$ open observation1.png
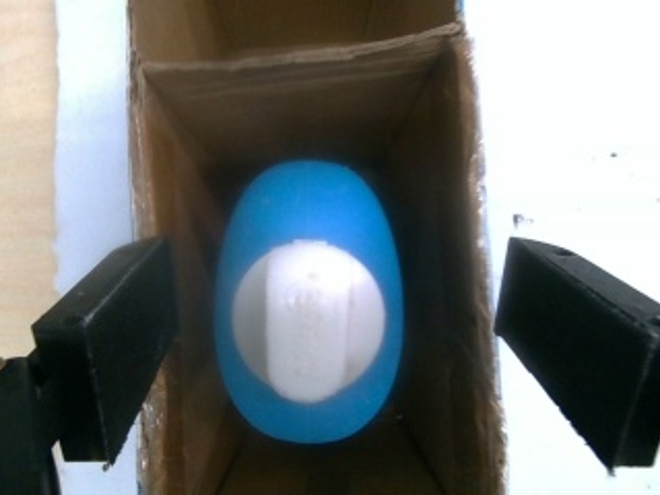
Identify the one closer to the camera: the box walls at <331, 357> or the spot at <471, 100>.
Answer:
The box walls at <331, 357>.
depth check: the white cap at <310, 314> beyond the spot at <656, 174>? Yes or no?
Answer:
No.
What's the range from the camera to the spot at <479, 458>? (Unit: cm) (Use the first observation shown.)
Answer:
12.3cm.
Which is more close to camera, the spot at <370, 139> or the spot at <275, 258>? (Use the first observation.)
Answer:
The spot at <275, 258>.
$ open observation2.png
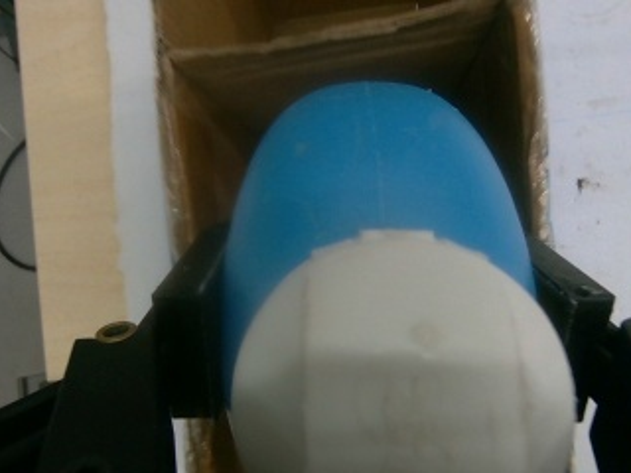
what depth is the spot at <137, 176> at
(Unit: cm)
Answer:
29.1cm.
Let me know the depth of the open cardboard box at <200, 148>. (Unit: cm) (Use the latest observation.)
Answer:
13.1cm.
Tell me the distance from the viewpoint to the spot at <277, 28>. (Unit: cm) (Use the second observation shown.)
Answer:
26.6cm.
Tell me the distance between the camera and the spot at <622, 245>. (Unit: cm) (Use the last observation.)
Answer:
25.0cm.
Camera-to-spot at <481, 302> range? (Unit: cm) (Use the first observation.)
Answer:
10.4cm.
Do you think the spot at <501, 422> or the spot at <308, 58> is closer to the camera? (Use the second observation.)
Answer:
The spot at <501, 422>.
